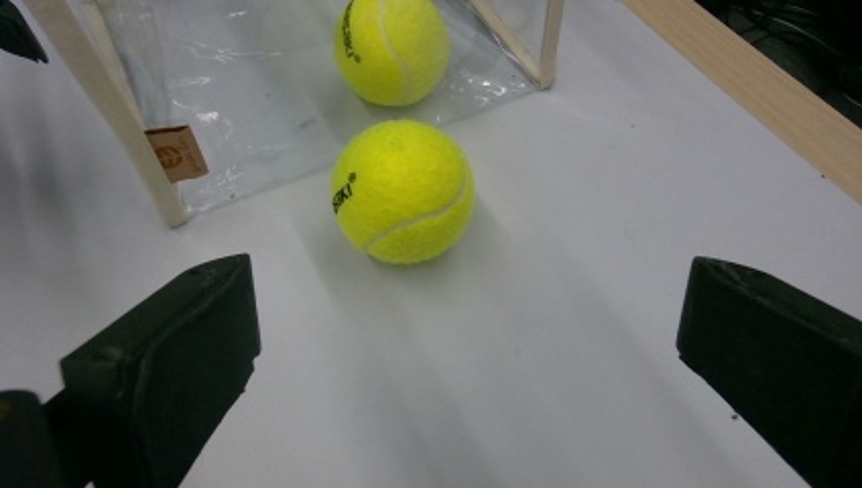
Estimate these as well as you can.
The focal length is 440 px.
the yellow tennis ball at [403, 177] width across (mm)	60
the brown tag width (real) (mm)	17
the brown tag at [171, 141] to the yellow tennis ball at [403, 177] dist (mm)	105
